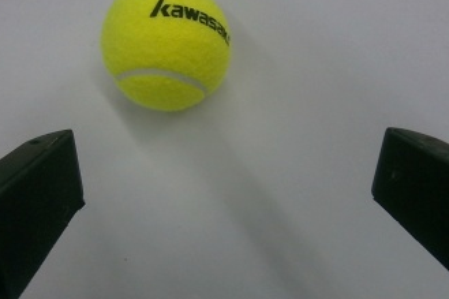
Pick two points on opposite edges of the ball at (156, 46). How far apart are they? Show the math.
Physical size ~ 6.1 cm
Edges: (101, 46), (229, 46)
Size in pixels = 229 - 101 = 128 px
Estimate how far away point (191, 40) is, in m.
0.129
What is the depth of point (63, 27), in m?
0.201
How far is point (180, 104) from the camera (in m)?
0.150
